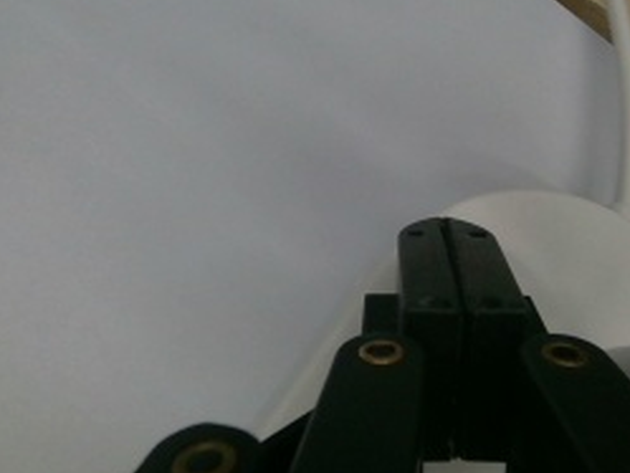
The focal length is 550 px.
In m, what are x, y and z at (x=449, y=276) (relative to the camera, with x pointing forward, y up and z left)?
(0.085, -0.006, -0.021)

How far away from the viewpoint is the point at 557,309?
12.2cm

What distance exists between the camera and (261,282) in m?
0.146

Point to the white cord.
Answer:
[626,82]

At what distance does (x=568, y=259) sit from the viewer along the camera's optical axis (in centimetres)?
12.6

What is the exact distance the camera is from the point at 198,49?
0.532 feet

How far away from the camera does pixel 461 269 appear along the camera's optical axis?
8.7 cm

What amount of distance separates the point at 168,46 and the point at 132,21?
12mm

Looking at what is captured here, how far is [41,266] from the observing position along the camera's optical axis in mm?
140

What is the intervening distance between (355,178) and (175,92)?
0.181 ft

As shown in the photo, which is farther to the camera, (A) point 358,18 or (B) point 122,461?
(A) point 358,18

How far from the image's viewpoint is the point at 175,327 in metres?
0.140

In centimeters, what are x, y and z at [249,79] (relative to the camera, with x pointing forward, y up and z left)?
(16.2, 4.6, 1.9)

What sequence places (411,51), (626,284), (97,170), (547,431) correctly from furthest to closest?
1. (411,51)
2. (97,170)
3. (626,284)
4. (547,431)

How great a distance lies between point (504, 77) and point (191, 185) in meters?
0.106

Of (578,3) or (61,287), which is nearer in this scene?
(61,287)

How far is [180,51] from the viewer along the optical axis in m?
0.161
